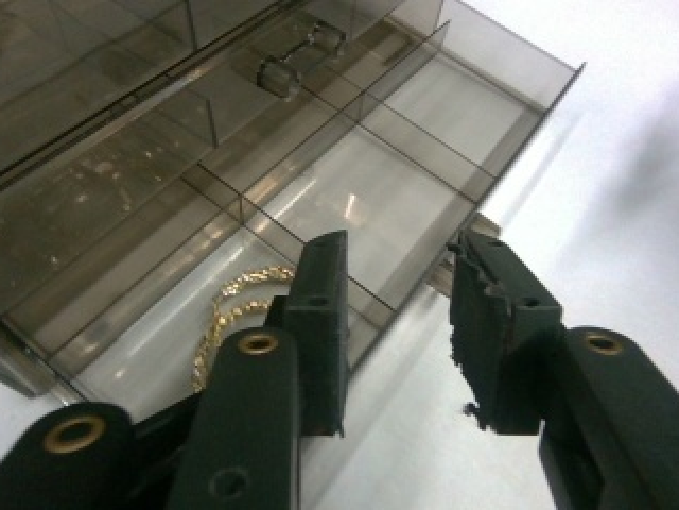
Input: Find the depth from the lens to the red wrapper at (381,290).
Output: can't see any red wrapper
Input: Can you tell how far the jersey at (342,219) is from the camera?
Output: not found
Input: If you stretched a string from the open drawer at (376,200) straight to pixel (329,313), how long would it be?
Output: about 11.5 cm
